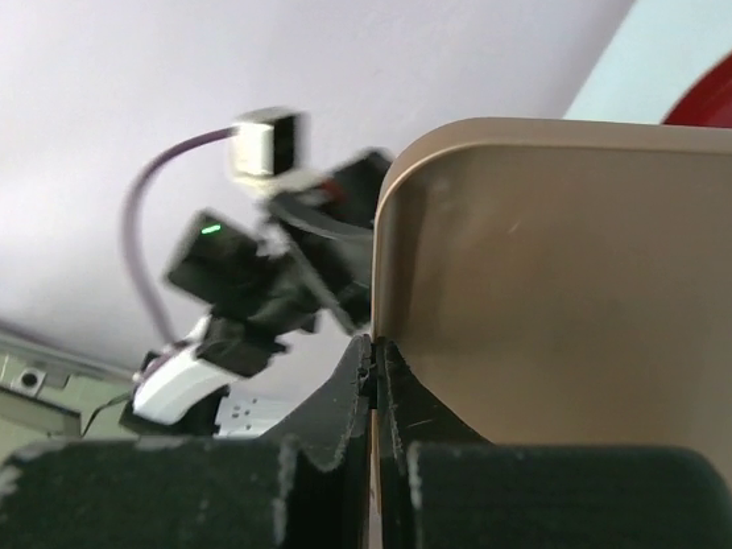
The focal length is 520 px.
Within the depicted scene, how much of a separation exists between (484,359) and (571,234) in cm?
4.9

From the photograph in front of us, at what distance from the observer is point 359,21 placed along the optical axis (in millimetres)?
726

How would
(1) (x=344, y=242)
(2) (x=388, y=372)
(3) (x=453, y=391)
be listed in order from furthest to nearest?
(1) (x=344, y=242) > (3) (x=453, y=391) > (2) (x=388, y=372)

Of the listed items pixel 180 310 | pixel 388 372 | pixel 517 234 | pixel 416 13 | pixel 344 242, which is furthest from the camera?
pixel 180 310

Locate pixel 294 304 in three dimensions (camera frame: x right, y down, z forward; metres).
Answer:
(-0.054, 0.023, 0.396)

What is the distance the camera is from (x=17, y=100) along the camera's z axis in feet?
2.327

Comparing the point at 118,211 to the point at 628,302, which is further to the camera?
the point at 118,211

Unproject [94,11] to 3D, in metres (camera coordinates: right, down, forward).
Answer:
(-0.353, -0.342, 0.676)

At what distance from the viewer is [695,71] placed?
1.877 feet

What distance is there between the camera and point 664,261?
153mm

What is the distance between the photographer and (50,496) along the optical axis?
3.3cm

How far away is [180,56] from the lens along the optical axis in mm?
713

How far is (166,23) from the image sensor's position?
2.273 ft

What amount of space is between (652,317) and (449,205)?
0.081 metres

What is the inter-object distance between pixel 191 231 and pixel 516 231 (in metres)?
0.295

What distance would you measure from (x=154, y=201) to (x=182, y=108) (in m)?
0.147

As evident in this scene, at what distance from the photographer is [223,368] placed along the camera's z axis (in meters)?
0.453

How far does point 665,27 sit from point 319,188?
553mm

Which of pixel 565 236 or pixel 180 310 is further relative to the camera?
pixel 180 310

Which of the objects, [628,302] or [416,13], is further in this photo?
[416,13]

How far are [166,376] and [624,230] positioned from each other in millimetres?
464

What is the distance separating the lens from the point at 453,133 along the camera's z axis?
0.128 metres

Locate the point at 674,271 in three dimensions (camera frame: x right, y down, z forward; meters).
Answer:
(0.095, -0.001, 0.155)
